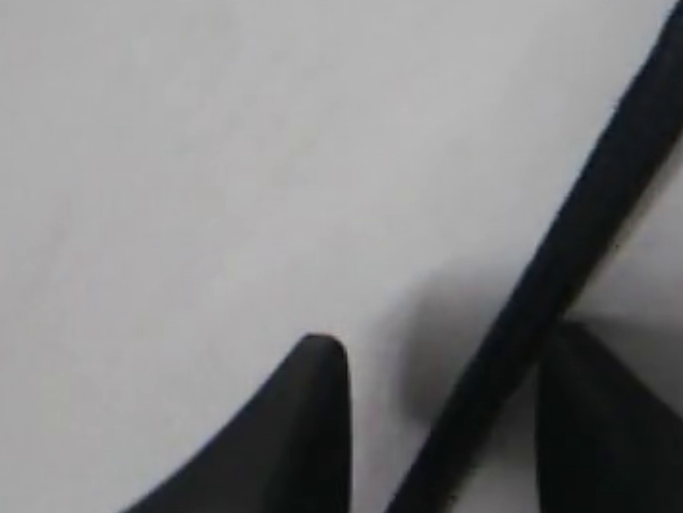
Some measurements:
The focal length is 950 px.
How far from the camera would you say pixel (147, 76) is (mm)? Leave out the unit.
148
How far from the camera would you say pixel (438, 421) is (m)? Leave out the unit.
0.129
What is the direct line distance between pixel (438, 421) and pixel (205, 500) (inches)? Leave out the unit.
2.0
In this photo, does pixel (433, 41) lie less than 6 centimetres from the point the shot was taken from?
No
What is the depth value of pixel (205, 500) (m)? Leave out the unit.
0.083
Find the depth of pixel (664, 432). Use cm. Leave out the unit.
9.1
